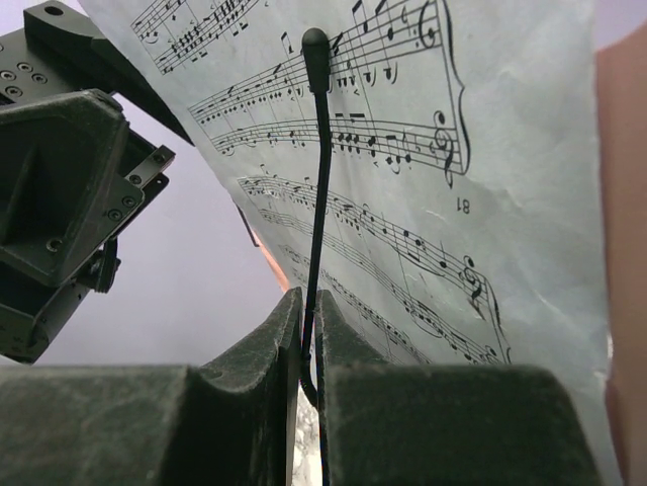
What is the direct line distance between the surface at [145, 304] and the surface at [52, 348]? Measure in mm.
179
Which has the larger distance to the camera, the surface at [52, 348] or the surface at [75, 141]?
surface at [52, 348]
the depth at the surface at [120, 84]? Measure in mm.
204
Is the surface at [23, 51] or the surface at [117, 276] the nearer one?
surface at [23, 51]
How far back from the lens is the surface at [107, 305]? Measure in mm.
720
